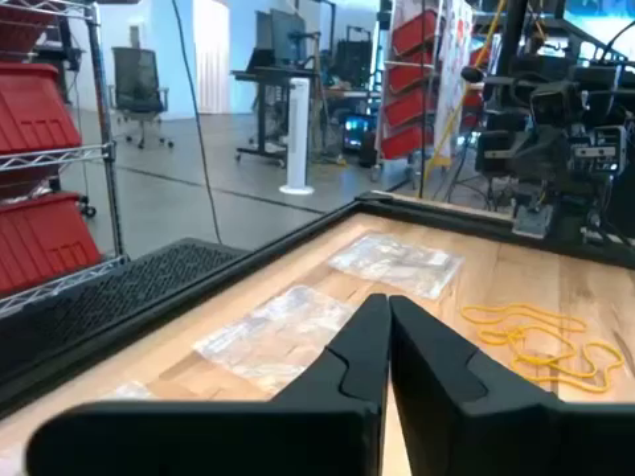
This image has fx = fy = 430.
Query: Which is more close to camera, point 50,280 or point 285,430?
Result: point 285,430
Query: Find out if point 164,23 is farther than 6.8 ft from the camera
Result: Yes.
Query: Tell me the distance between the camera and point 270,68. Give it in feet. Leave out the unit.
Result: 12.1
Query: Checking: how far is point 242,42 from point 344,292? Give it in feet. Leave out the unit.
Result: 15.9
